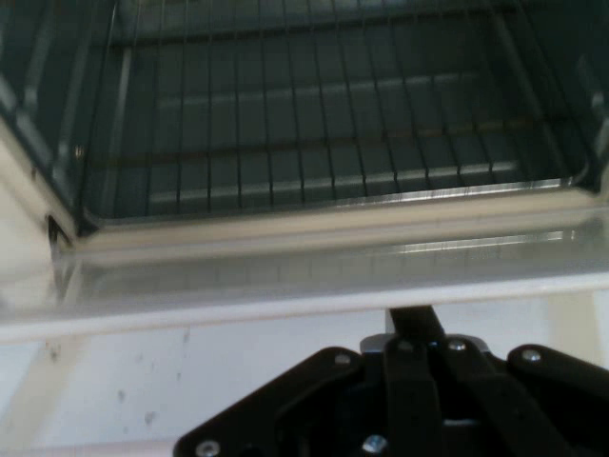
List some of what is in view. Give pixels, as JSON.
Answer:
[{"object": "wire rack", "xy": [315, 124]}]

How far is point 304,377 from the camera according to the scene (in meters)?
0.126

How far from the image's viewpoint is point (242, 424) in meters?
0.109

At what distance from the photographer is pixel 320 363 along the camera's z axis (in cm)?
13.2

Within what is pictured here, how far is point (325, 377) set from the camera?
12.6 cm

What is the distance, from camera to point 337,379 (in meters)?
0.125
